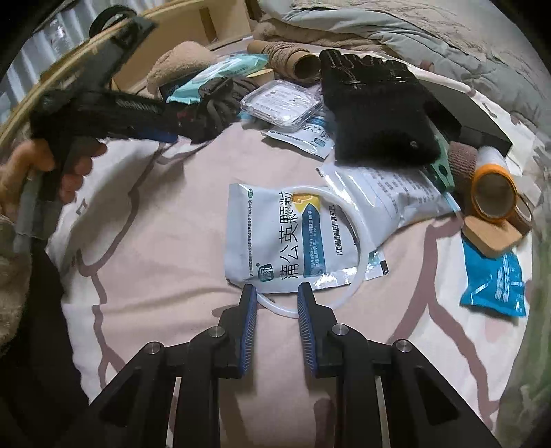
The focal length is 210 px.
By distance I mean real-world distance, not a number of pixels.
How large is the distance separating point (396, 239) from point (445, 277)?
4.0 cm

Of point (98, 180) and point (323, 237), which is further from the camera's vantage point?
point (98, 180)

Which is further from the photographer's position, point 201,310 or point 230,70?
point 230,70

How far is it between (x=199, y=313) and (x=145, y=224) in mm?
91

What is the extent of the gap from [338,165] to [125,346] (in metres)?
0.183

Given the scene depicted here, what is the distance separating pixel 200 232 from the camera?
5.51 inches

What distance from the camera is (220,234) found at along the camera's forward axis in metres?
0.137

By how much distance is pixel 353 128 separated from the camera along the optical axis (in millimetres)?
124

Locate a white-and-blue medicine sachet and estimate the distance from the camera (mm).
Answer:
[285, 234], 111 mm

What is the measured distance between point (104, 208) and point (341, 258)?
0.756 ft

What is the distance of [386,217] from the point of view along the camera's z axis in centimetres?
11.3

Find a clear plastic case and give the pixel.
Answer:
(281, 103)

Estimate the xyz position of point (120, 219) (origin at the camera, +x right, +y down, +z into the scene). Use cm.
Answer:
(-14.5, -1.8, 16.1)

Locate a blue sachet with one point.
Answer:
(495,279)

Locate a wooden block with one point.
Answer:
[491, 234]

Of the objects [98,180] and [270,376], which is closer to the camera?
[270,376]

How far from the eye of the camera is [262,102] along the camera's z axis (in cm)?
19.3

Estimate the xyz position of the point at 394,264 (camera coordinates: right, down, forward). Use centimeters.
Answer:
(6.6, 1.4, 10.9)

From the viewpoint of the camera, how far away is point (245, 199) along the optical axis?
0.110 meters

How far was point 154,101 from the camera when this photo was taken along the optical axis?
13.7 cm

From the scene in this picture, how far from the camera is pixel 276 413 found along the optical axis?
80 mm

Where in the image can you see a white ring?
(348,241)
